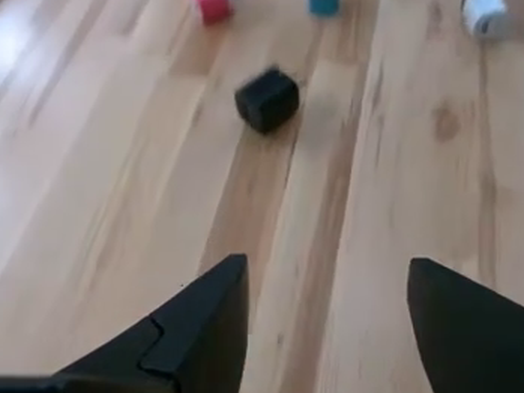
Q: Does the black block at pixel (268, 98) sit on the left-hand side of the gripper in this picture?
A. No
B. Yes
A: B
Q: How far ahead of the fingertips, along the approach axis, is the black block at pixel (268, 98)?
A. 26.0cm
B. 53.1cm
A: A
